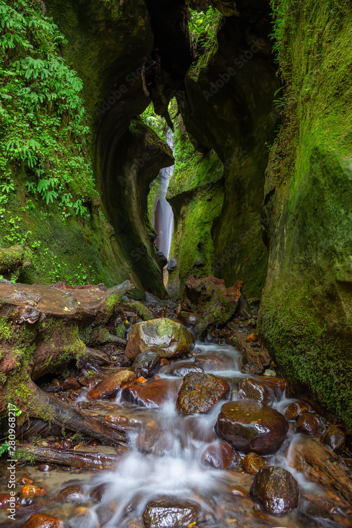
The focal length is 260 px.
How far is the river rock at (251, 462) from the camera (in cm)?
244.3
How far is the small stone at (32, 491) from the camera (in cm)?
198.2
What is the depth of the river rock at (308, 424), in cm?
270.3
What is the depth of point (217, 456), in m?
2.635
